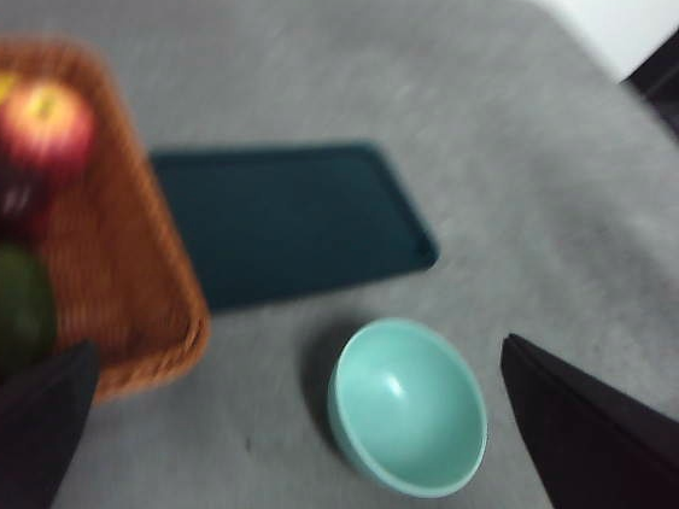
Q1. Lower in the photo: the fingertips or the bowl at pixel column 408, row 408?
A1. The bowl at pixel column 408, row 408.

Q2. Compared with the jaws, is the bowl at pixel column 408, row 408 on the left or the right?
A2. right

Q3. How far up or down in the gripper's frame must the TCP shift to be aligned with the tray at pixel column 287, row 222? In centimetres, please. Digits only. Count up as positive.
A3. -10.4

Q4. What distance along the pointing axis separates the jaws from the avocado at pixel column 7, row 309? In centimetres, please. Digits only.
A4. 16.7

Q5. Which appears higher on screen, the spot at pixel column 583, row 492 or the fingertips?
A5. The fingertips.

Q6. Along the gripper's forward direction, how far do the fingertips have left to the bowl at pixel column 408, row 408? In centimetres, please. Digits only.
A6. 24.0

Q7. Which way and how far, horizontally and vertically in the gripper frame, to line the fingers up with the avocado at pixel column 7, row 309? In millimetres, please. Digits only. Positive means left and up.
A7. [+166, -83]

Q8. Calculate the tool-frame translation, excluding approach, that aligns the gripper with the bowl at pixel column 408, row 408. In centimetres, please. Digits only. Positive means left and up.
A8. [-8.1, -21.2]

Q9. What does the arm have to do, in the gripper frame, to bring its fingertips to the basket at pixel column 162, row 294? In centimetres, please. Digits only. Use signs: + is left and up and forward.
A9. [+9.5, -10.4, +22.2]

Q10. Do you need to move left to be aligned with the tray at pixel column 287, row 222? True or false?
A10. True.

